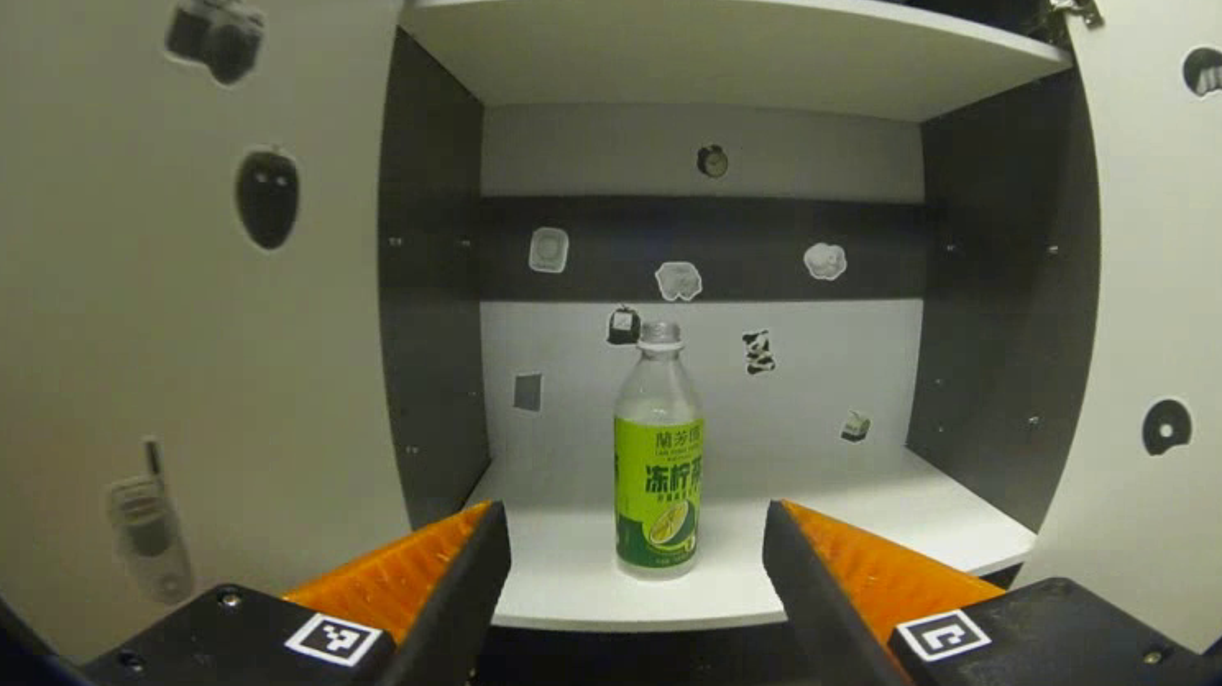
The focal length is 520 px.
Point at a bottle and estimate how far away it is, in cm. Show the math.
Pixel: (659, 450)
Opposite edges: (615, 448), (703, 448)
Size in the image = 703 - 615 = 88 px
Physical size: about 5.7 cm
Distance from the camera = focal length * physical size / size in the image = 520 * 5.7 / 88 = 33.7 cm
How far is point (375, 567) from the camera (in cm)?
9.9
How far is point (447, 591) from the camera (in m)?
0.095
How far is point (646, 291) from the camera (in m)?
0.522
